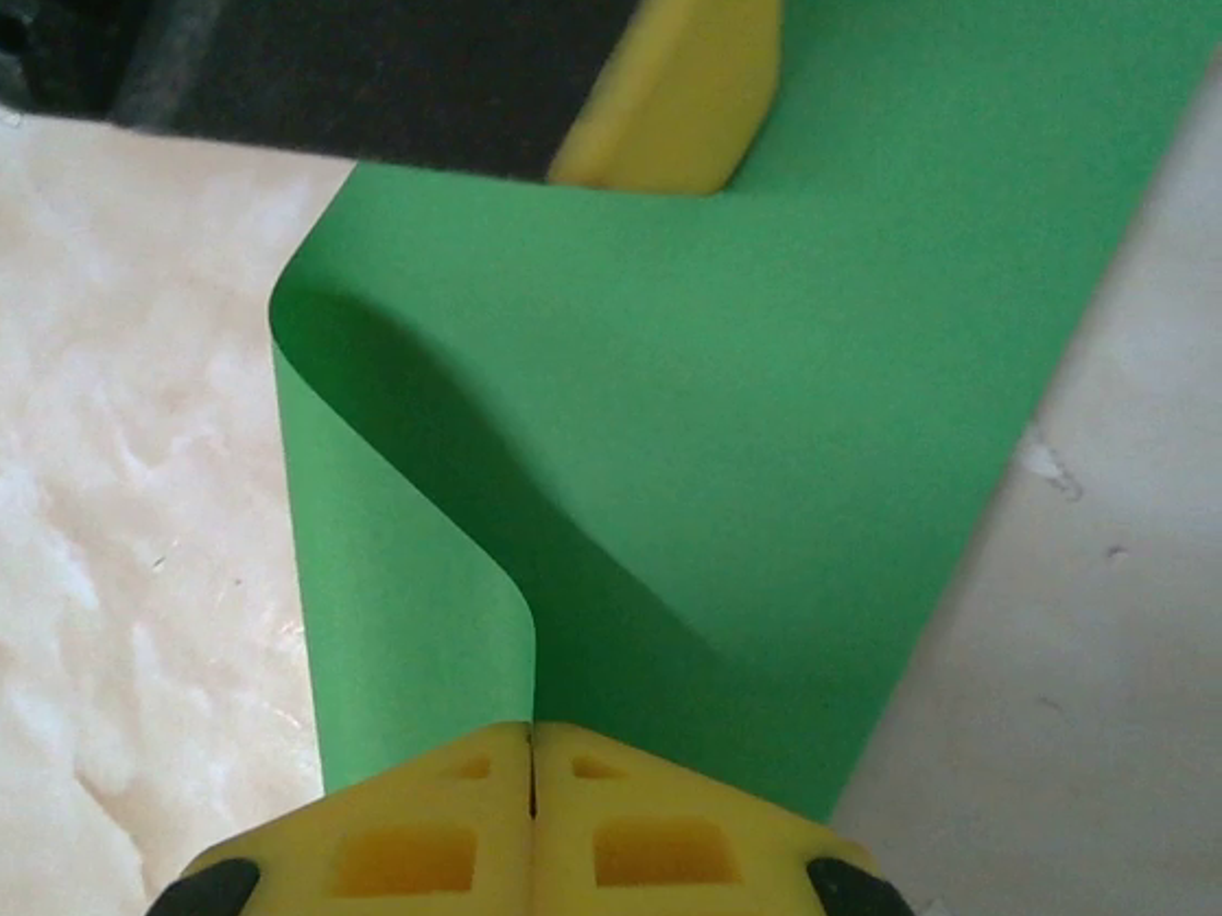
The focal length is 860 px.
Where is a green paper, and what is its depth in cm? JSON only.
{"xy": [645, 466], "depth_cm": 10.9}
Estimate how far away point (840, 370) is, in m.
0.10
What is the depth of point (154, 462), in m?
0.14
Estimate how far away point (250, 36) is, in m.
0.06
